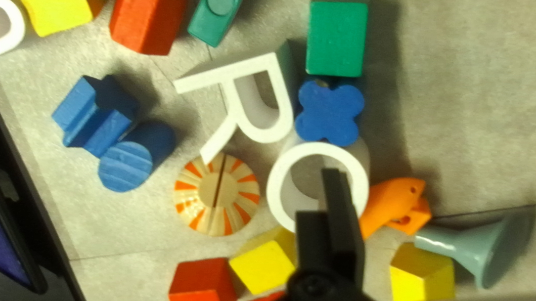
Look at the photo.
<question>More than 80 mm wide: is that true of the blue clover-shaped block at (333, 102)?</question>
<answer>nope</answer>
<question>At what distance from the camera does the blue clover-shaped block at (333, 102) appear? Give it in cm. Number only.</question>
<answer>29.5</answer>
